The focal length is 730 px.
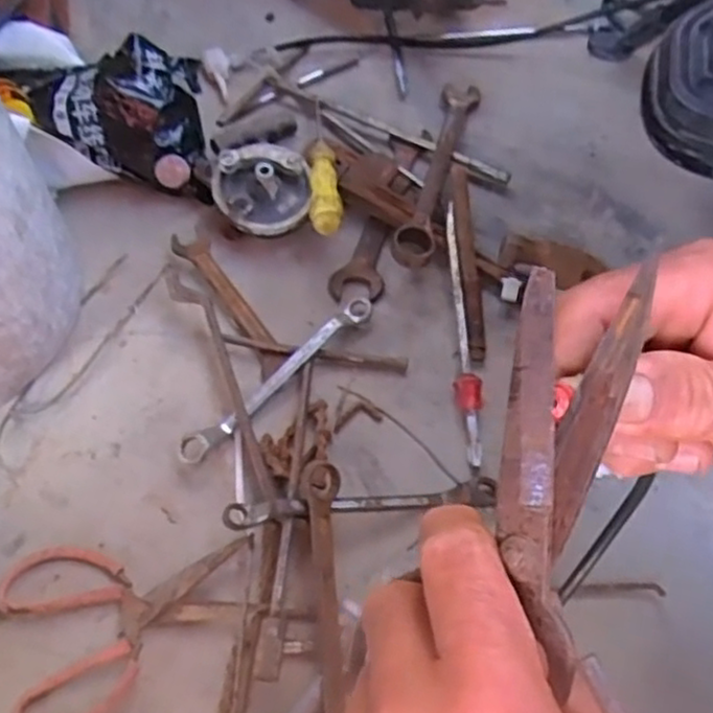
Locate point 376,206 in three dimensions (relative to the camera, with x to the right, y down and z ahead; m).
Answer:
(0.021, -0.153, 0.743)

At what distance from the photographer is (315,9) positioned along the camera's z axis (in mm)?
934

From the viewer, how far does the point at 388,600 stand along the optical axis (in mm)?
227

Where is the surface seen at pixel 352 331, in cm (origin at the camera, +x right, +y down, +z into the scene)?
(-0.3, -2.3, 69.3)

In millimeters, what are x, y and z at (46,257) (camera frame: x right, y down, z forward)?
(-264, -84, 619)

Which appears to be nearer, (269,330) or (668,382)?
(668,382)

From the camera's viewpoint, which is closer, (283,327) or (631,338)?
(631,338)

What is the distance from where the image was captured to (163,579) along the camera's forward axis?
584 mm

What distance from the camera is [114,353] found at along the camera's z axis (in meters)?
0.685

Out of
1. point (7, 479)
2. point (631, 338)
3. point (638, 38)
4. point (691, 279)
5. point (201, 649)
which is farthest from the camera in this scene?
point (638, 38)

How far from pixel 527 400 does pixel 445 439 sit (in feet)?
1.447

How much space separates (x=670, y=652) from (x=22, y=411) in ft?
1.926

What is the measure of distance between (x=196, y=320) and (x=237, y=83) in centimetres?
32.7

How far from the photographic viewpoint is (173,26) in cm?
91.0

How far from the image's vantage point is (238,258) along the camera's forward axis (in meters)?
0.723

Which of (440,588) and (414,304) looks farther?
(414,304)

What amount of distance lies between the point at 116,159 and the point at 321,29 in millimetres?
324

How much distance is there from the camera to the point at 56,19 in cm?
85.5

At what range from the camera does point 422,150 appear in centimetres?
79.8

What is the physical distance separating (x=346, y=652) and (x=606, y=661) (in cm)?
20.5

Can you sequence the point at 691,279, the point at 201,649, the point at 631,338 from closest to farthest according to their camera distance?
the point at 631,338 → the point at 691,279 → the point at 201,649

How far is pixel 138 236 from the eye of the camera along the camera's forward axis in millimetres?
741

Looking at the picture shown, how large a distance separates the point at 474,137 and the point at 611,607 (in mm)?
516
